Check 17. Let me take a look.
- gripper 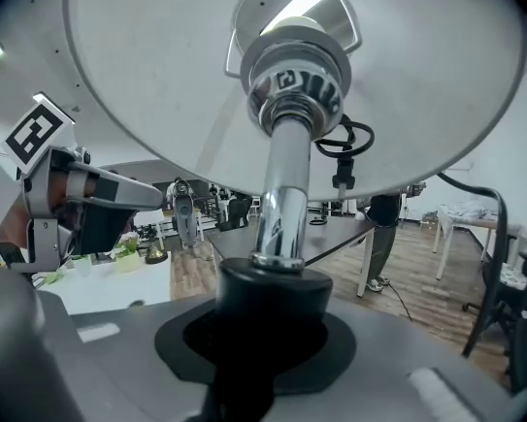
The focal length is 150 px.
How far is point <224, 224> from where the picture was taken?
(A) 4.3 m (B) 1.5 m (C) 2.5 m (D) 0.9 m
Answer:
(C) 2.5 m
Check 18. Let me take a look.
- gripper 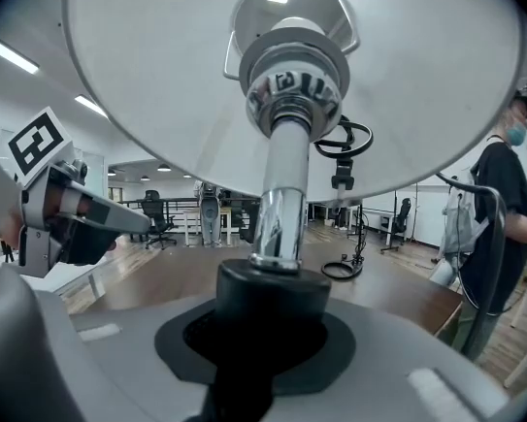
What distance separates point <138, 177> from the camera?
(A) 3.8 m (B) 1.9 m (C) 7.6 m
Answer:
(A) 3.8 m
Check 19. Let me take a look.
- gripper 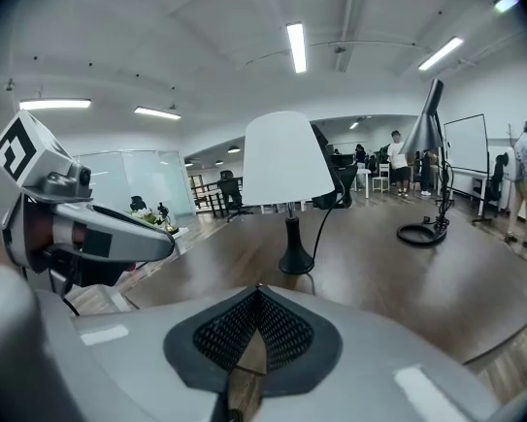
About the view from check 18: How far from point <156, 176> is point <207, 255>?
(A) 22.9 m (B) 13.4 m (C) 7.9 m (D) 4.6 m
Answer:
(D) 4.6 m
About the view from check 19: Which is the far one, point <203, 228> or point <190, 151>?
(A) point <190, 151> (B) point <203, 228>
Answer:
(A) point <190, 151>
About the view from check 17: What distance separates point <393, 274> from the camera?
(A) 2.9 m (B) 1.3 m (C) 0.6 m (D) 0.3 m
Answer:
(B) 1.3 m
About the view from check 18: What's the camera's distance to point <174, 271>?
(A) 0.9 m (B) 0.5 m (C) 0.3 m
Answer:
(B) 0.5 m
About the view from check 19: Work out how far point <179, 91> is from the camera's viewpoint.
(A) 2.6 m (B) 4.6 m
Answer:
(A) 2.6 m
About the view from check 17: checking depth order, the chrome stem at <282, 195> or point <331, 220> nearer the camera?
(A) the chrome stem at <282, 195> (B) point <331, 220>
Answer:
(A) the chrome stem at <282, 195>
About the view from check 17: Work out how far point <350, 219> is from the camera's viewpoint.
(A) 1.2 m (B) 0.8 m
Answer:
(A) 1.2 m
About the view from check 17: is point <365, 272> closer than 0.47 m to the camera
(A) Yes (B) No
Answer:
(B) No
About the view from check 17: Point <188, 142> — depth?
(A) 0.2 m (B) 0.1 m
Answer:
(B) 0.1 m
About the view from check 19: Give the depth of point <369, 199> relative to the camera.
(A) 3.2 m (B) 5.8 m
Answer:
(A) 3.2 m
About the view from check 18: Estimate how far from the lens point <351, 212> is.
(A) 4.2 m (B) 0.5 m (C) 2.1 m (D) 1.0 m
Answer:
(A) 4.2 m
